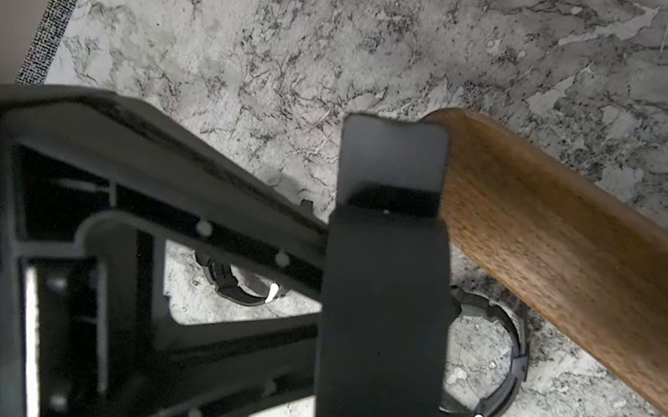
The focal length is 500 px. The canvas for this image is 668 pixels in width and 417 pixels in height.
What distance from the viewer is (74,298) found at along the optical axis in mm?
88

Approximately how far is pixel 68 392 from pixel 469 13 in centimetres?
30.3

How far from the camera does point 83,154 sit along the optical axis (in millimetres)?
82

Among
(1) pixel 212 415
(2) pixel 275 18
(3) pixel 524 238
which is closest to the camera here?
(1) pixel 212 415

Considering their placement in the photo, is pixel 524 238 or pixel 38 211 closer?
pixel 38 211

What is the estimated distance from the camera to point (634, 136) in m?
0.26

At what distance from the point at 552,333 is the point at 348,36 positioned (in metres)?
0.23

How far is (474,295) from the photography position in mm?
263

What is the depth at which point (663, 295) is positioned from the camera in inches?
6.60

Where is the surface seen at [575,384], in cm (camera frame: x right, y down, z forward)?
(12.6, 8.6, 25.1)

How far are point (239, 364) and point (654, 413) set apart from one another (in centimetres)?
22.4

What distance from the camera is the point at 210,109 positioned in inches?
16.93

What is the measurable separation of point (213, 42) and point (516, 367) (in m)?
0.34

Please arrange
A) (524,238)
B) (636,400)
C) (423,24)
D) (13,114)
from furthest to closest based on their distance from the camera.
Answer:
(423,24) → (636,400) → (524,238) → (13,114)

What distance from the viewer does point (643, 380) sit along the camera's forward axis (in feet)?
0.56

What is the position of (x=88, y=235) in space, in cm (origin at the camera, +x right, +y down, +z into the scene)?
(-4.1, 0.4, 8.4)

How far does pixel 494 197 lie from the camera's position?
204 millimetres

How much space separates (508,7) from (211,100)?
0.24 meters

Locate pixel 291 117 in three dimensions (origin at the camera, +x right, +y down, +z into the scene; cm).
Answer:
(-3.1, -6.3, 38.2)

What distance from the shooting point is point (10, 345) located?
84mm

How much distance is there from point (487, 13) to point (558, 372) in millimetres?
203

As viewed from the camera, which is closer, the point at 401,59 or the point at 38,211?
the point at 38,211
